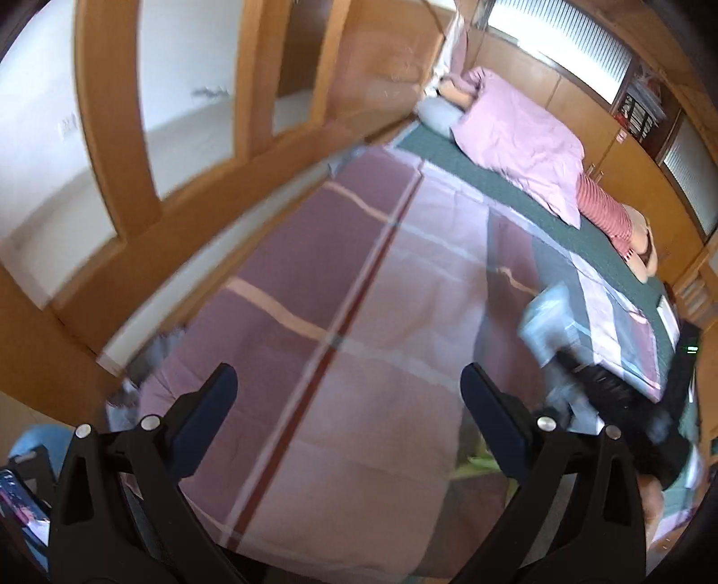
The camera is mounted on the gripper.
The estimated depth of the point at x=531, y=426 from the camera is 2.5 inches.
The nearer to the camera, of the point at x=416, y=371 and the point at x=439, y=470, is the point at x=439, y=470.
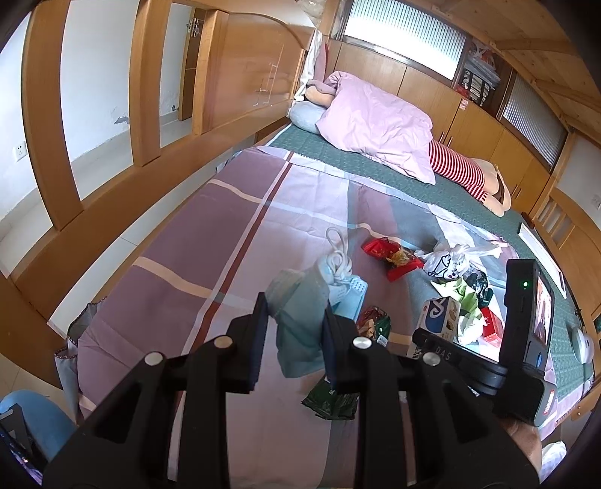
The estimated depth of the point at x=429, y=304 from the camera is 9.6 inches.
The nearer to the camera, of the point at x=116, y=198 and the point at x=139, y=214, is the point at x=116, y=198.
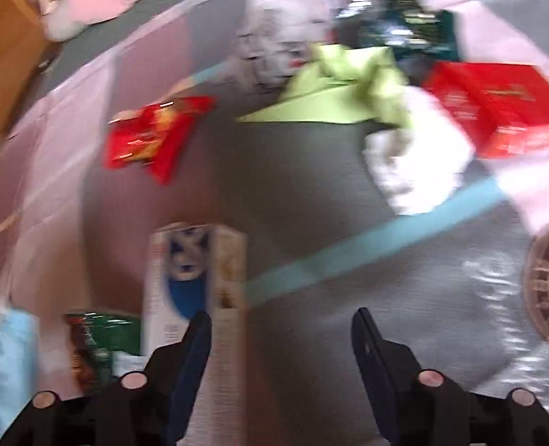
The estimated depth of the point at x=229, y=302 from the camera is 6.4 inches.
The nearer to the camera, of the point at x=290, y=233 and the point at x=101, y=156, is the point at x=290, y=233.
